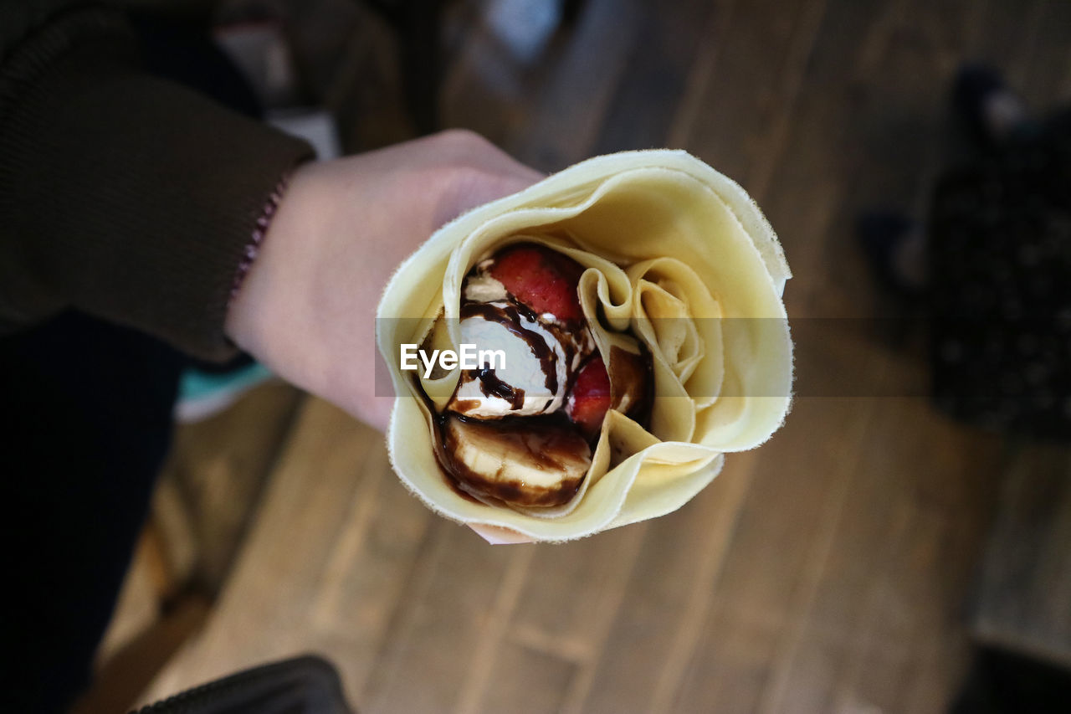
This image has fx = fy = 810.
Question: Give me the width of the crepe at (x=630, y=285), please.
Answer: 11.0 centimetres wide.

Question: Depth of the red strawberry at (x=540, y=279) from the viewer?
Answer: 20.7 centimetres, roughly.

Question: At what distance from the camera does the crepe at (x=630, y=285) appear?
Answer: Estimated at 20.8 centimetres.

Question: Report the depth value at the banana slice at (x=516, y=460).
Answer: Estimated at 20.3 centimetres.

